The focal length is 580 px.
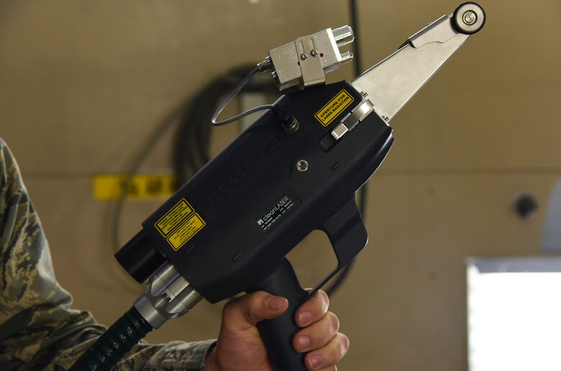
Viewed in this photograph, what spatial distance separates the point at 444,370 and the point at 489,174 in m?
0.61

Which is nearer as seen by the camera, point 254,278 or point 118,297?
point 254,278

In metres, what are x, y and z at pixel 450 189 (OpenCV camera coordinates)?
(0.52, 0.01, 1.76)

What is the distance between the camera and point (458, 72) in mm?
1738

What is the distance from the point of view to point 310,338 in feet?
2.39

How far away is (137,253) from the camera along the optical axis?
2.31 ft

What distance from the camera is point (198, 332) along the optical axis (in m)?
1.69

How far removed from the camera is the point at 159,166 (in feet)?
5.57

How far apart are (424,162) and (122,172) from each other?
0.90 m

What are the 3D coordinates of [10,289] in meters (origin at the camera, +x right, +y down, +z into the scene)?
(-0.41, 0.16, 0.88)

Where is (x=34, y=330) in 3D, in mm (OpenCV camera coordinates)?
(-380, 223, 894)

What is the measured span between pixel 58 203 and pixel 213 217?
1112 mm

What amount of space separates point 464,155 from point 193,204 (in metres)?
1.25

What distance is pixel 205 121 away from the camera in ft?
5.50

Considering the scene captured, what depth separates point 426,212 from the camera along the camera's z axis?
1753 mm

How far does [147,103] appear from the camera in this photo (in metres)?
1.69

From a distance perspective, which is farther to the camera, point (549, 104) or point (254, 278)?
point (549, 104)

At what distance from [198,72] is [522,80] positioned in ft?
3.19

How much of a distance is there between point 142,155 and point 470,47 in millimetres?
1021

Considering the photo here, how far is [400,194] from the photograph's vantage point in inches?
68.9

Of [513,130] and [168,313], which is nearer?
[168,313]
